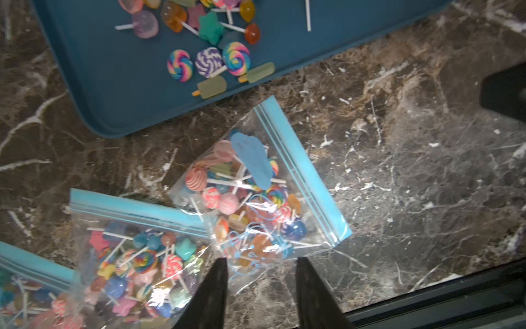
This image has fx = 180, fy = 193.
Prompt: In the direction the gripper is pointing, how far off is the ziploc bag located at (x=254, y=190)?
1) 4.6 cm
2) 8.6 cm
Response: 2

Prompt: In the direction the gripper is pointing, how far off is the pale blue zip strip located at (x=269, y=108)?
1) 12.8 cm
2) 5.9 cm
Response: 1

Prompt: Find the left/right offset of the pale blue zip strip located at (x=269, y=108) relative to the tips of the gripper.
Response: 0.9 cm right

Prompt: side-to-side offset of the ziploc bag located at (x=254, y=190) from fingertips
Response: 0.5 cm left

Prompt: up/down in my cam frame to face the pale blue zip strip located at (x=269, y=108)
1) down
2) up
Response: 2

